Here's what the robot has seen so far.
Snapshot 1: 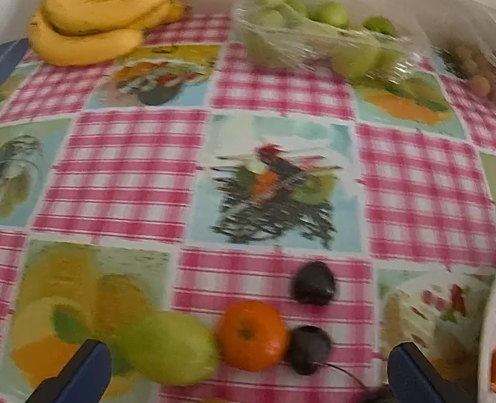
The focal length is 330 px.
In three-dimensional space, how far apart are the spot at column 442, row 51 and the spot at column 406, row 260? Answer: Best guess: 12.8 in.
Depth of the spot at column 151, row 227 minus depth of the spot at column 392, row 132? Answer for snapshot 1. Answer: Depth difference is -1.9 in.
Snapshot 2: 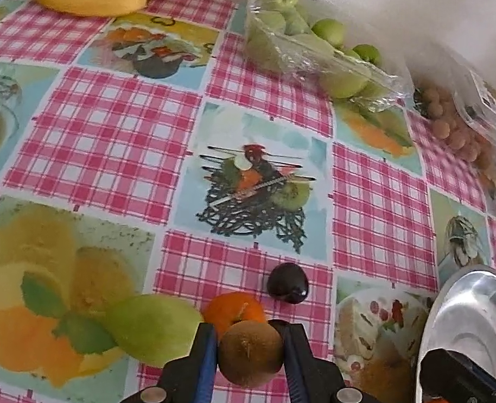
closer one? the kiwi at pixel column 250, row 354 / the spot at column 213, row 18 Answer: The kiwi at pixel column 250, row 354 sits closer.
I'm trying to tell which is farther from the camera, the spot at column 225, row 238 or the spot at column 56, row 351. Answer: Looks like the spot at column 225, row 238.
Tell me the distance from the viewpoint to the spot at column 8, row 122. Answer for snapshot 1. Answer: Maybe 11.0 in.
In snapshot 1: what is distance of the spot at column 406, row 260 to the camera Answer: Around 7.9 in.
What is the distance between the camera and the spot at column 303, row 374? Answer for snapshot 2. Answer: Close to 3.2 in.
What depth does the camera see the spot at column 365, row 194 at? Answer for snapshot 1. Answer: The camera is 9.0 in from the spot at column 365, row 194.
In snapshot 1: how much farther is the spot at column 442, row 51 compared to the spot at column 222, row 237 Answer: Close to 5.8 in.
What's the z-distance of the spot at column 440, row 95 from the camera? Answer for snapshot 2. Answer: The depth is 16.0 in.
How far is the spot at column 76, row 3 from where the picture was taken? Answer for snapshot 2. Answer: It's 10.3 in away.
